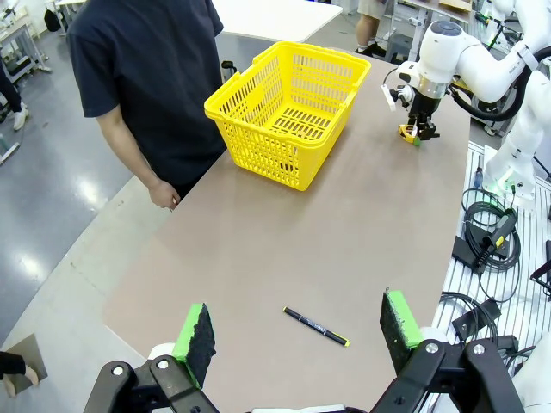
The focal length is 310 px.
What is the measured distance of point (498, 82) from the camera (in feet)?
1.59

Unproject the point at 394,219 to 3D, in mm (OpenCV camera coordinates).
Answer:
(265, 22, 655)

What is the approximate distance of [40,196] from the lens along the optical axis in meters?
1.84

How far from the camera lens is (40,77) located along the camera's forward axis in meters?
2.92

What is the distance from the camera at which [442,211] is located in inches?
26.10

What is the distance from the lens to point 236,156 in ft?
2.26

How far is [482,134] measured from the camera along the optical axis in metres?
2.12

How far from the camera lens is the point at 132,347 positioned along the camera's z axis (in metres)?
0.51

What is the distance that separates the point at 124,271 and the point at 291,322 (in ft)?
4.26

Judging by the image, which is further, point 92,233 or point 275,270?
point 92,233

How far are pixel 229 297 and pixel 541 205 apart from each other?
1.11m

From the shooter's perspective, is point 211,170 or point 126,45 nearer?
point 126,45

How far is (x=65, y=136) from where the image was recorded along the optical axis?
2.20 meters

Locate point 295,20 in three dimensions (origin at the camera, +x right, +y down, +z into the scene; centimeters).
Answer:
(10.0, -90.0, 128.9)

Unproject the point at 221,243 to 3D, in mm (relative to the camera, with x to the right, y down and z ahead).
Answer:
(-109, 68, 633)

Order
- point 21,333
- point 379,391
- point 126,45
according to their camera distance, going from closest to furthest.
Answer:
1. point 379,391
2. point 126,45
3. point 21,333

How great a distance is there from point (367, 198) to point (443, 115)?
1.503ft

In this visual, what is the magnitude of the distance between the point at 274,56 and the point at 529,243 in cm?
95.9

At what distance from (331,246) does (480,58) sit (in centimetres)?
51.6

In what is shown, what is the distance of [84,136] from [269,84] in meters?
2.12

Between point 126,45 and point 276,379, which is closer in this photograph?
point 276,379

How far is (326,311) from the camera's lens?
1.806 feet

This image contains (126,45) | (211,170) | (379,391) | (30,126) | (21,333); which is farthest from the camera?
(30,126)
